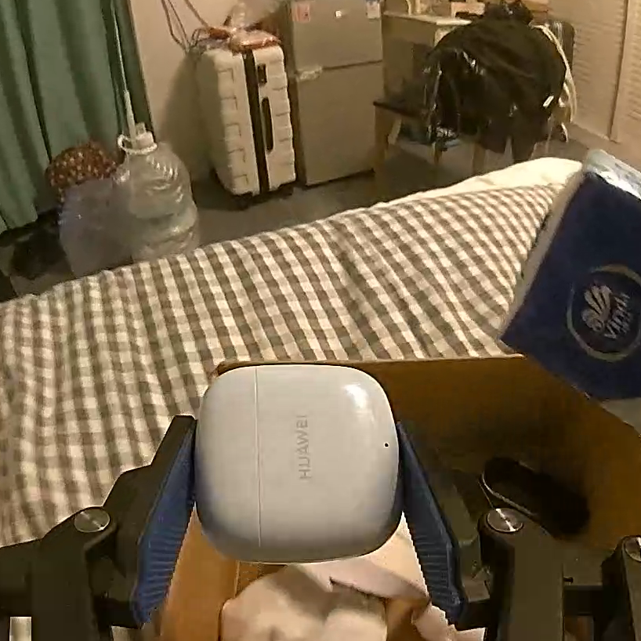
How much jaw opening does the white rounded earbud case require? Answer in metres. 0.044
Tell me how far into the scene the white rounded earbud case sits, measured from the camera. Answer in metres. 0.095
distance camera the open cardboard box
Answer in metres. 0.237
